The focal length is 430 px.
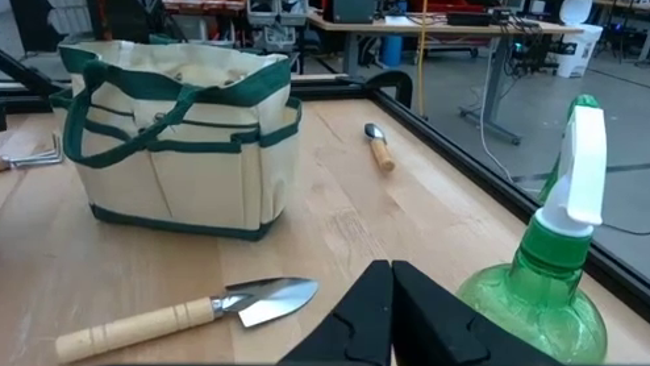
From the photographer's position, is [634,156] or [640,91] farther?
[640,91]

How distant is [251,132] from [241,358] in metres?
0.16

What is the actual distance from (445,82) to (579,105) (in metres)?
4.49

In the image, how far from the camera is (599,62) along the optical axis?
212.71 inches

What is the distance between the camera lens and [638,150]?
2.94 m

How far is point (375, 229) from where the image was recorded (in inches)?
15.96

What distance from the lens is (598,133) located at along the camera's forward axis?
0.20 meters

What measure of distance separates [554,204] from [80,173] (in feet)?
1.20

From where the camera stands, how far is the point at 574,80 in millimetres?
4728

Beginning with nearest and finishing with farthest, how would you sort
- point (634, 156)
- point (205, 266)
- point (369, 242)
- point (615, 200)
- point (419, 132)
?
point (205, 266)
point (369, 242)
point (419, 132)
point (615, 200)
point (634, 156)

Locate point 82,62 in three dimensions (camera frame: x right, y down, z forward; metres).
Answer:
(-0.192, -0.095, 0.348)

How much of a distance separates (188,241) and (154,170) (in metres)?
0.07

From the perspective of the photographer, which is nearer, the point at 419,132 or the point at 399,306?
the point at 399,306

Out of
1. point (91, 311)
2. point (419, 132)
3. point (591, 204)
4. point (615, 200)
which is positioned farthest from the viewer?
point (615, 200)

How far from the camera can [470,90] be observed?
4161 mm

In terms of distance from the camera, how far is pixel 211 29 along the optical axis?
222.7 cm

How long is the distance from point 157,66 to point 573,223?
1.289ft

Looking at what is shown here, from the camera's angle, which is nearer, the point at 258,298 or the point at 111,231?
the point at 258,298

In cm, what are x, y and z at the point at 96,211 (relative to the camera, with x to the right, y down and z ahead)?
(-20.8, 2.6, 39.5)

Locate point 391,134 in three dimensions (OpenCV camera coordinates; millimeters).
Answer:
(100, -71, 636)

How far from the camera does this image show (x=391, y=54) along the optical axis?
428.1 centimetres

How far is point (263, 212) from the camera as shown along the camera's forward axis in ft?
1.20

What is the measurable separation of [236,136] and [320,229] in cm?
13.2
